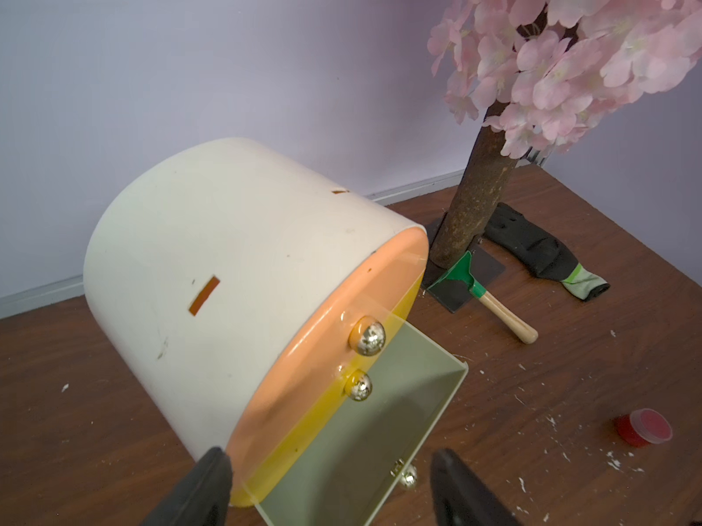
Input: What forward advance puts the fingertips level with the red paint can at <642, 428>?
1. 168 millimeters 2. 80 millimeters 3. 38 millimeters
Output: 1. 168 millimeters
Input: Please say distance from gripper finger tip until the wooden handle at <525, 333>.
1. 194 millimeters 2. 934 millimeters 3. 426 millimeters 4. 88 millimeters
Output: 3. 426 millimeters
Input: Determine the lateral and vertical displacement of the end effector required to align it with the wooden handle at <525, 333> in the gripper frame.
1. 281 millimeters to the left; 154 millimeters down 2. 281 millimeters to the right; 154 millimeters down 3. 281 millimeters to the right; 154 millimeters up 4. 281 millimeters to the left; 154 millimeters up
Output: 2. 281 millimeters to the right; 154 millimeters down
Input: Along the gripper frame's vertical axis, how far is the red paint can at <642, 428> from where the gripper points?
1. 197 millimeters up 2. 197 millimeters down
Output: 2. 197 millimeters down
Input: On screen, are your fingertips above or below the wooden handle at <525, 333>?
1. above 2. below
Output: 2. below
